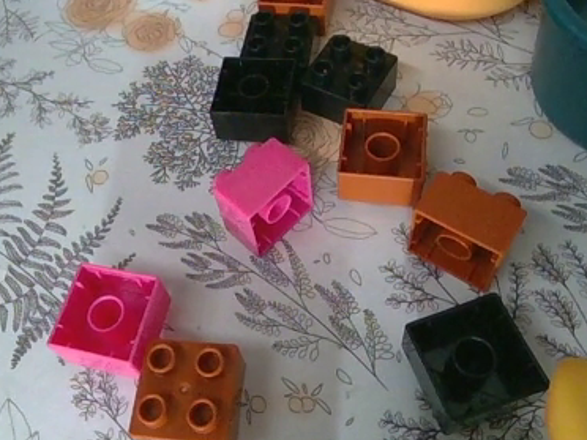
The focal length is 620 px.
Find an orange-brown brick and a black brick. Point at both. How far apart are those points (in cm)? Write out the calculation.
Orange-brown brick: pixel (186, 390), depth: about 19.6 cm
Black brick: pixel (474, 361), depth: about 18.6 cm
Offset in the image plane: about 8.9 cm
Depth offset = 19.6 - 18.6 = 1.0 cm
Straight-line distance = sqrt(offset in the image plane^2 + depth offset^2) = sqrt(8.9^2 + 1.0^2) = 9.0 cm
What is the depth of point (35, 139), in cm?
29.2
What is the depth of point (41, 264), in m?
0.253
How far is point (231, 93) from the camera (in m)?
0.263
